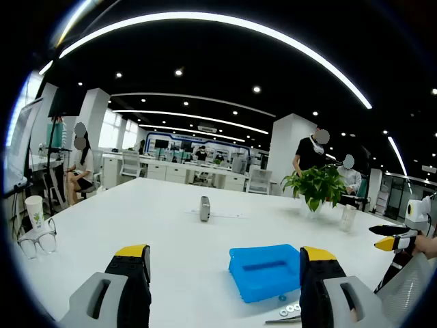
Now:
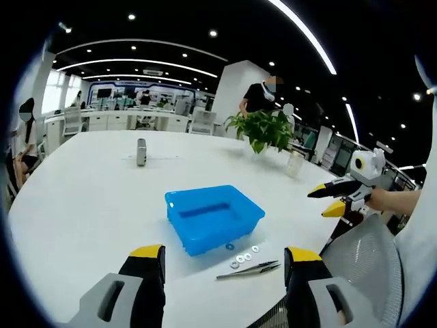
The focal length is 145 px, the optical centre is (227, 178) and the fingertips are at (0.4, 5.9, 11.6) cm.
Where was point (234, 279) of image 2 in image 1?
[282, 324]
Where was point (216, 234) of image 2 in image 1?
[271, 287]
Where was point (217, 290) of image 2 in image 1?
out of view
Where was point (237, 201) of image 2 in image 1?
[293, 259]
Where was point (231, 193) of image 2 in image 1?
[288, 251]
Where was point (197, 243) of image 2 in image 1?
[253, 293]
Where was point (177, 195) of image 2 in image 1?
[240, 252]
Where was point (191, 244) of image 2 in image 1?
[247, 294]
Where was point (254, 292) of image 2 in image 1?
out of view
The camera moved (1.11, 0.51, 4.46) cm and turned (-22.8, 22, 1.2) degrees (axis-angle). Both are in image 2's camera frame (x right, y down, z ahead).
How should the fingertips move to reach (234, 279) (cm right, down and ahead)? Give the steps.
In image 1: (282, 324)
Lens distortion: too large to triangulate
Depth by eye ≈ 18.3 cm
Right of the camera ≈ 1.1 cm
Down from the camera ≈ 15.6 cm
From the fingertips = (right, down, depth) − fingertips = (1.1, 15.6, 18.3) − (0.4, 5.9, 11.6) = (0.7, 9.7, 6.7) cm
Between the fingers? no
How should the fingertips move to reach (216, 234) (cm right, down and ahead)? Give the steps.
In image 1: (271, 287)
Lens distortion: too large to triangulate
Depth by eye ≈ 20.7 cm
Right of the camera ≈ -1.7 cm
Down from the camera ≈ 8.6 cm
From the fingertips = (right, down, depth) − fingertips = (-1.7, 8.6, 20.7) − (0.4, 5.9, 11.6) = (-2.1, 2.7, 9.1) cm
Between the fingers? no
